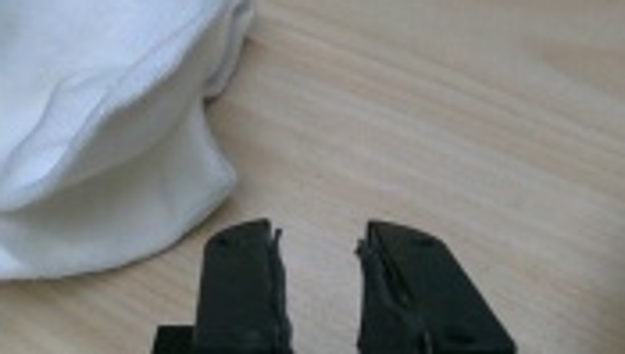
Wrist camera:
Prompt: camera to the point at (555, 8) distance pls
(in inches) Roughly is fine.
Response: 8 in

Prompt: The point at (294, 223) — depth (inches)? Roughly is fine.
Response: 6 in

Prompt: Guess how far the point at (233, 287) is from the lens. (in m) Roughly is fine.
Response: 0.08 m

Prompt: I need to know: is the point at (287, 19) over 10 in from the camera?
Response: no

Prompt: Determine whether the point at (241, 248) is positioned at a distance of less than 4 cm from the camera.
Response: no

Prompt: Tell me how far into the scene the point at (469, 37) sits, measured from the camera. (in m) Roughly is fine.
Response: 0.19 m

